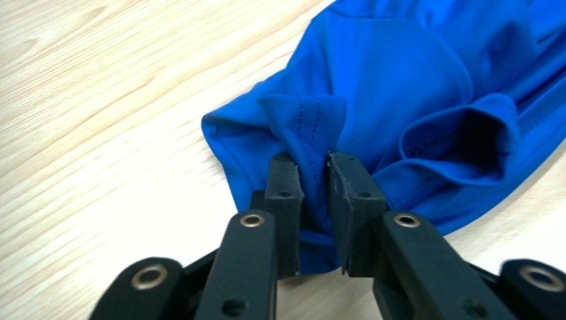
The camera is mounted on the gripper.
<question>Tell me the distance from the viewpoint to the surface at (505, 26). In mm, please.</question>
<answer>~132mm</answer>
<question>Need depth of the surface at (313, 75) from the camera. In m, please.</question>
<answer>~0.138m</answer>
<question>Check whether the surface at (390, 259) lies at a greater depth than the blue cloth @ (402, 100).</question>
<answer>No</answer>
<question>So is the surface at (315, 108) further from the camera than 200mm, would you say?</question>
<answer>No</answer>
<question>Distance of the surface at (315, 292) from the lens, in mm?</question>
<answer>~103mm</answer>
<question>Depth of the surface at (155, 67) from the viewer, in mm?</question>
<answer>~169mm</answer>
